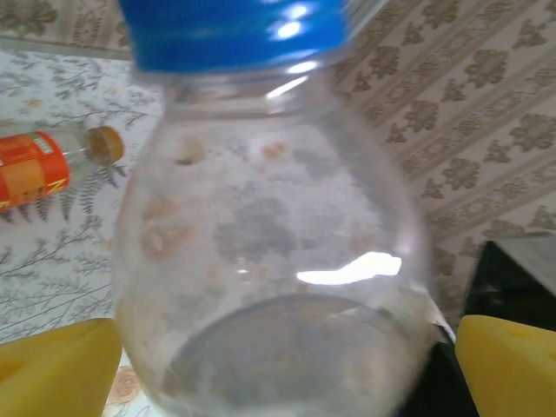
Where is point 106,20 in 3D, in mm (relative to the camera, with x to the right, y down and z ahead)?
(-236, -254, 452)

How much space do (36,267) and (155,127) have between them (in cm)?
23.0

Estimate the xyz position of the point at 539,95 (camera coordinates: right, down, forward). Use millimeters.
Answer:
(427, -188, 554)

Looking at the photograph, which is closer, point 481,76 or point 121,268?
point 121,268

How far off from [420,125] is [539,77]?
0.201 meters

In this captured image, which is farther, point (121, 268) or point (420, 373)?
point (121, 268)

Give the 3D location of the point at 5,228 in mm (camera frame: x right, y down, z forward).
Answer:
(-245, 18, 298)

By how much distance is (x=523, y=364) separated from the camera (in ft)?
0.229

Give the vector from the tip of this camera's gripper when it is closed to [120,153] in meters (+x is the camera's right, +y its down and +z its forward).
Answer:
(-0.179, -0.096, 0.278)

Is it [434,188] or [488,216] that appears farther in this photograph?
[434,188]

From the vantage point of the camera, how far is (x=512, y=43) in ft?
1.844

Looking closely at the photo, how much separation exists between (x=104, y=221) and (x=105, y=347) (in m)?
0.303

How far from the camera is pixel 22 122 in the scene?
350 millimetres

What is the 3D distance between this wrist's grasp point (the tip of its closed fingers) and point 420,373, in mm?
89

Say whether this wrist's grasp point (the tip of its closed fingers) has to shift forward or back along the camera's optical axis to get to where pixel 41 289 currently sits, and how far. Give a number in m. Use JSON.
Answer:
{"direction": "forward", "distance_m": 0.199}

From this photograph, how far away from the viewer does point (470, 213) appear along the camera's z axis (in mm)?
661

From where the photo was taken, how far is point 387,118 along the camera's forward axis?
0.731 metres

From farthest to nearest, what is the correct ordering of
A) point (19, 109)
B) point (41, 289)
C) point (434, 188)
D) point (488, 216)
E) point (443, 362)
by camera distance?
point (434, 188) → point (488, 216) → point (19, 109) → point (41, 289) → point (443, 362)

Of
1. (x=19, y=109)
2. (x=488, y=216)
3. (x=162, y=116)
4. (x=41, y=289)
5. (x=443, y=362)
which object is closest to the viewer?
(x=443, y=362)

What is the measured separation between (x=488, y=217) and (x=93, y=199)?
662 millimetres

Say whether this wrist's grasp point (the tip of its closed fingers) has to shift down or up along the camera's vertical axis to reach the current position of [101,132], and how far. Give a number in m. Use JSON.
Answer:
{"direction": "up", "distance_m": 0.115}

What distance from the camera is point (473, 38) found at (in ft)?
1.959

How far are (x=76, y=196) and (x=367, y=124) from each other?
0.607 metres

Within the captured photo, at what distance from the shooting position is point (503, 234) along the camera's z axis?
631mm

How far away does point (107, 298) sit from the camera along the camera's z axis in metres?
0.322

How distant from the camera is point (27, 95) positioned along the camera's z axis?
368 mm

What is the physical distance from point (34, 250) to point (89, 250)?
0.044 meters
